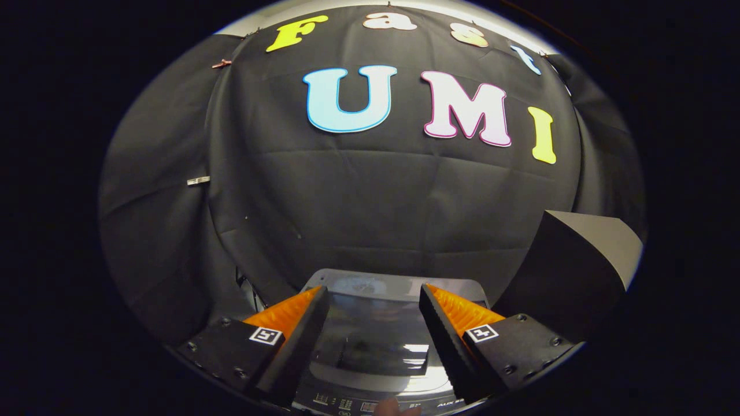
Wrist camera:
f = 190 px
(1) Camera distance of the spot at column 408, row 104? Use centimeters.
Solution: Around 44.5 cm.
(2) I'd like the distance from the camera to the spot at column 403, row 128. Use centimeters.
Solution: Around 47.4 cm.
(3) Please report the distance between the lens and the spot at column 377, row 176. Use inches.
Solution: Around 20.9 in.
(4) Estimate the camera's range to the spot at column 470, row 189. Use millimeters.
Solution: Around 523 mm.
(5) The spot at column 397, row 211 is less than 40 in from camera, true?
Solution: Yes.
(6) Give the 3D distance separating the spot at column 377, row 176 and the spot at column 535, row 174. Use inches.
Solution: Around 22.4 in.
